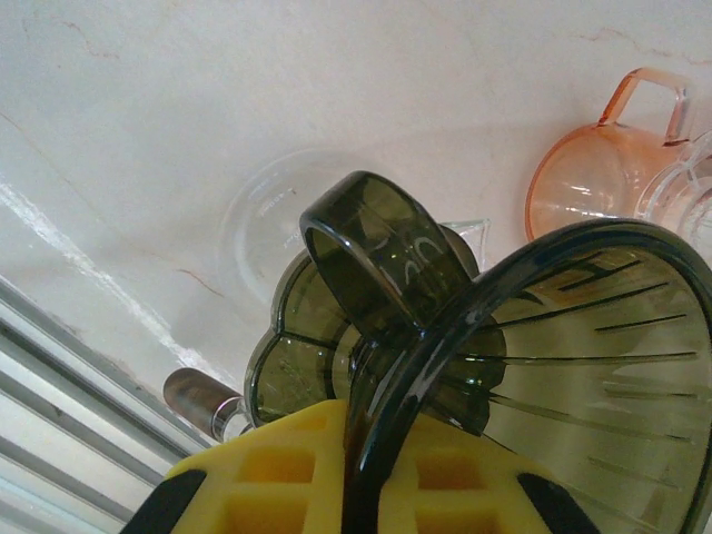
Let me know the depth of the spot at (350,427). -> 7.6cm
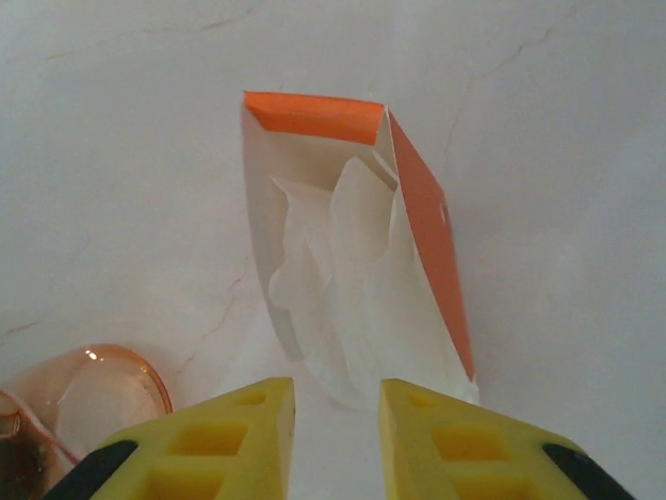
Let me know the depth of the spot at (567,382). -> 22.2cm
